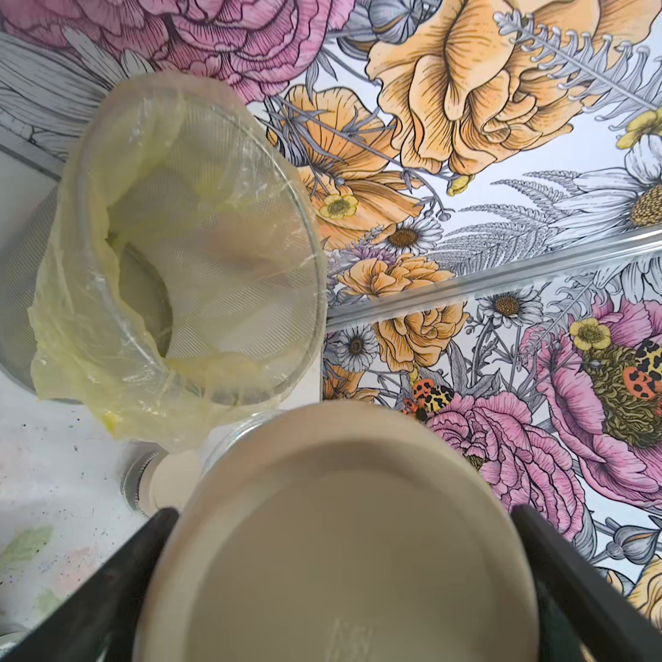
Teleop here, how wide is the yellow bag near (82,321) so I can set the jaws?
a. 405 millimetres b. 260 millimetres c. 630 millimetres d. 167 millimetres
b. 260 millimetres
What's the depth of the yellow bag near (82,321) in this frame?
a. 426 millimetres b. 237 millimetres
b. 237 millimetres
